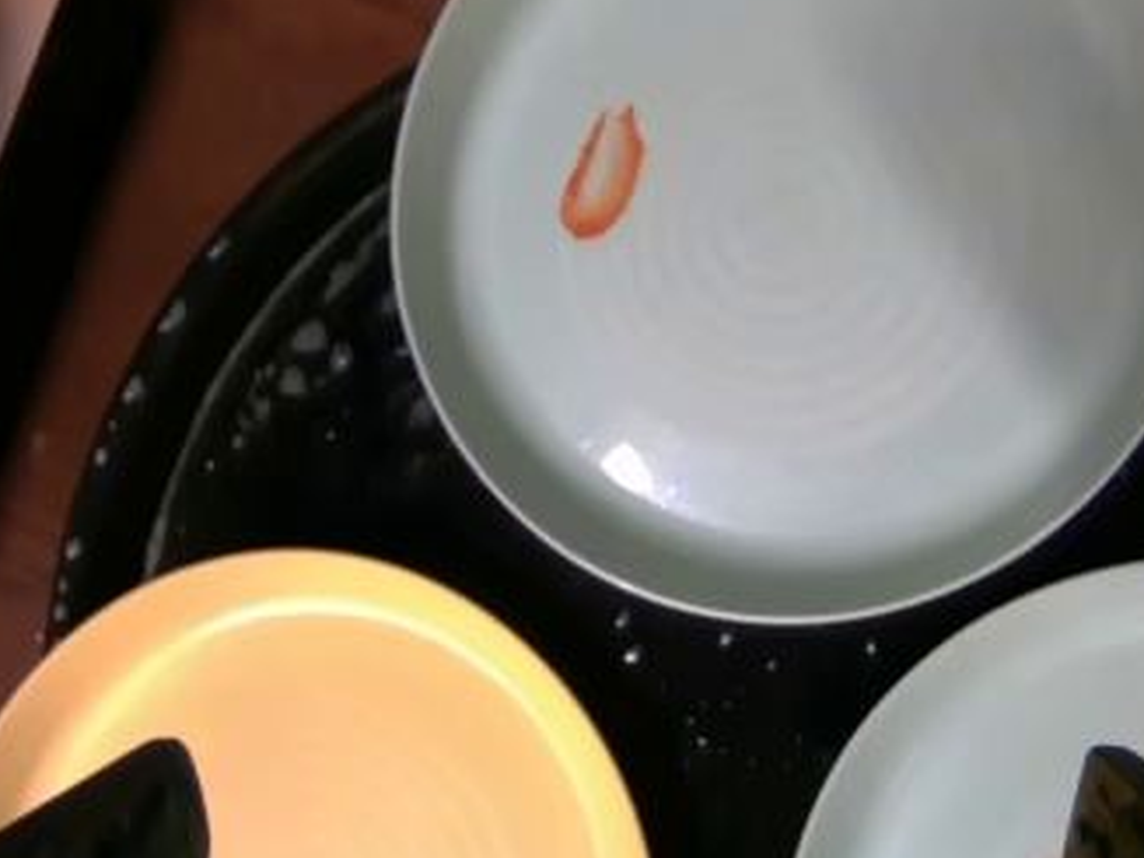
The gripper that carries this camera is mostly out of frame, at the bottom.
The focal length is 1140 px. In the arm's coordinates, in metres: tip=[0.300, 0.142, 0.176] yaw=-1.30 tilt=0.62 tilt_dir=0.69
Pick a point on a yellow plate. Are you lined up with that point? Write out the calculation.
Yellow plate: pixel (337, 821)
Spot straight below the gripper: (845, 676)
Gap right in the image ≈ -0.127 m
Gap up in the image ≈ -0.039 m
Image right, in the arm's axes = (cos(yaw), sin(yaw)) = (cos(-1.30), sin(-1.30)) = (0.267, -0.964)
Image up, in the arm's axes = (-sin(yaw), cos(yaw)) = (0.964, 0.267)
Move = gap right × image right + gap up × image up = -0.127 × (0.267, -0.964) + (-0.039) × (0.964, 0.267) = (-0.072, 0.112) m
Goal = tip + move = (0.300, 0.142) + (-0.072, 0.112) = (0.228, 0.254) m
Distance to move = √((-0.072)² + 0.112²) = 0.133 m
Lined up (within 0.02 m)? 0.133 ≥ 0.02, so no
